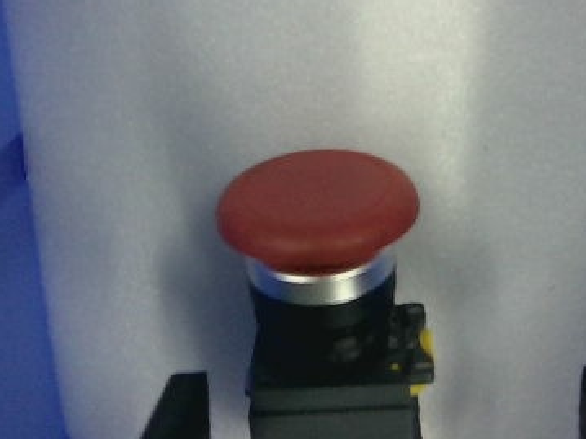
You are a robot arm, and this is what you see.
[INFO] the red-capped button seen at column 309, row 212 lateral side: left
